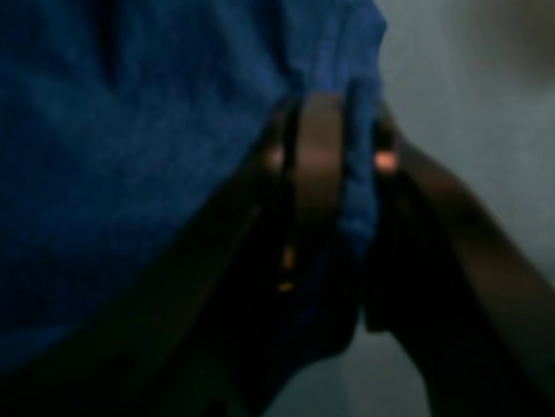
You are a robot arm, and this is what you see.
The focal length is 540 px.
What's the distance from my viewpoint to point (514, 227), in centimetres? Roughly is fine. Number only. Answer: 23
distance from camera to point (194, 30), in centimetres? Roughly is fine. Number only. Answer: 20
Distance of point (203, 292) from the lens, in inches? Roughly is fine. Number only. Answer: 3
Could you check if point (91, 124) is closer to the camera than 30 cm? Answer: Yes.
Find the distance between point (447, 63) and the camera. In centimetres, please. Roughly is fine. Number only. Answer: 23
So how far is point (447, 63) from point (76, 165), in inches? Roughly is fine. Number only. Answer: 6
